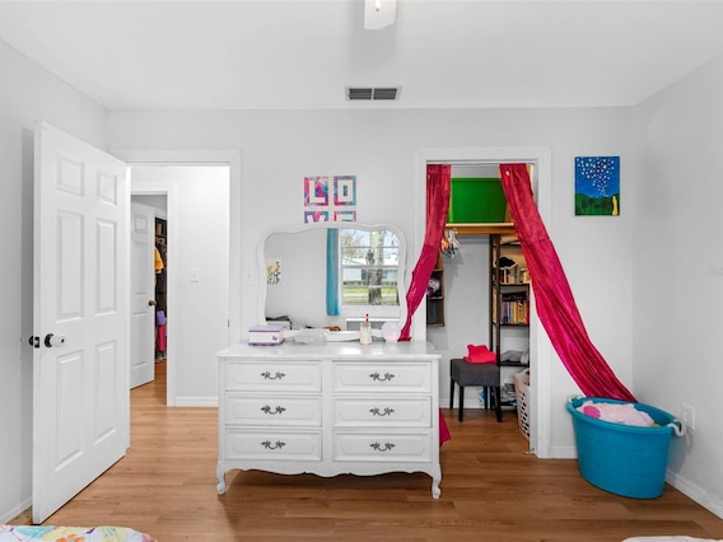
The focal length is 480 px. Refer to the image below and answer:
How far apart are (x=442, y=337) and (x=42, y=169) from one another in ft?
11.3

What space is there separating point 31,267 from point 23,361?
50 cm

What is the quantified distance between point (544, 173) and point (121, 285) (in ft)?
9.82

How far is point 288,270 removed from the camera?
3.41 metres

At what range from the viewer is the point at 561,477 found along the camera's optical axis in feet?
10.1

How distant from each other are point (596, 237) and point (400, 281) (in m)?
1.39

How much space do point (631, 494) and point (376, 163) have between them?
2.57 m

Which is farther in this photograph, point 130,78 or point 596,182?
point 596,182

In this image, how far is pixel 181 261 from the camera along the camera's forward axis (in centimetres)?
469

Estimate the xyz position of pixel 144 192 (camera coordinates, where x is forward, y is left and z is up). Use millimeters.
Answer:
(4678, 2124, 766)

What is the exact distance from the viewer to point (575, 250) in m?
3.41

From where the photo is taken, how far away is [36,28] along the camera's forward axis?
2297 millimetres

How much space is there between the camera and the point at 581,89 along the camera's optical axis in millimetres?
3120

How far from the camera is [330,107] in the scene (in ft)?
11.1

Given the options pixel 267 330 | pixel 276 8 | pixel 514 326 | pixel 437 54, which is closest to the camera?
pixel 276 8

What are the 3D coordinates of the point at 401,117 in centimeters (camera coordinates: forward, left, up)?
(341, -28, 108)

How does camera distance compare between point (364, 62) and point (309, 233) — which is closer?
point (364, 62)

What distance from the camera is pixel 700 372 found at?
109 inches

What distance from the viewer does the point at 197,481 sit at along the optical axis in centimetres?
294

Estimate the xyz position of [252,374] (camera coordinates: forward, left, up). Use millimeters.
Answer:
(2809, 636, -605)

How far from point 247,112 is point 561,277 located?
2.48m

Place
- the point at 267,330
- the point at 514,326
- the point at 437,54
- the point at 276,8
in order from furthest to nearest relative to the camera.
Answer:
the point at 514,326
the point at 267,330
the point at 437,54
the point at 276,8

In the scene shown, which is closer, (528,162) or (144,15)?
(144,15)
